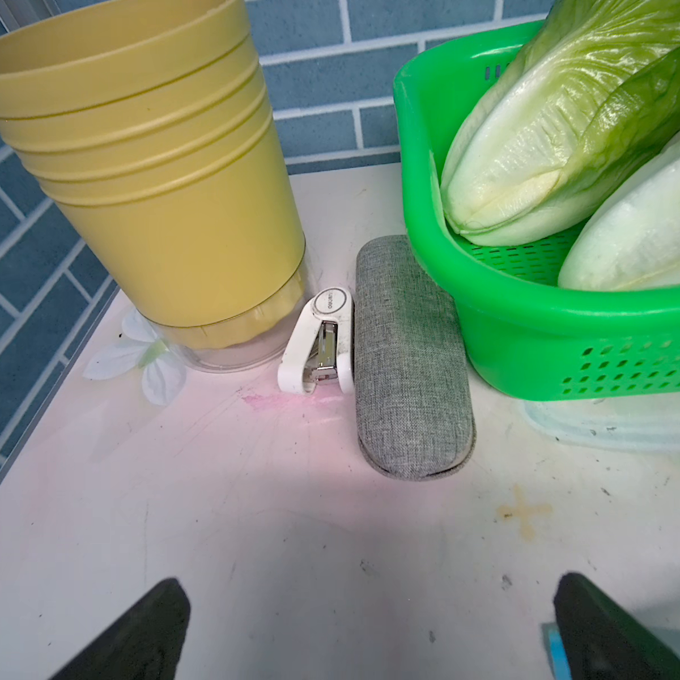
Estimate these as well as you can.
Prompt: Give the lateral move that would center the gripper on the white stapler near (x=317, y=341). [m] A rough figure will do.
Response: left: 0.03 meters

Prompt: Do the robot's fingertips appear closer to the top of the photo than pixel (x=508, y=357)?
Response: no

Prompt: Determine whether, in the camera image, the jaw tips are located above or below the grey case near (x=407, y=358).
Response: below

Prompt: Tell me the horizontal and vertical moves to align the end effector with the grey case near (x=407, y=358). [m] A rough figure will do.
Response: right: 0.02 meters, up: 0.00 meters

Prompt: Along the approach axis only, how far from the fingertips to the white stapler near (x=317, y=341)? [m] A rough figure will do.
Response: 0.14 meters

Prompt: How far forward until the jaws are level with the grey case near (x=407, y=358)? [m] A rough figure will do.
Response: 0.11 meters

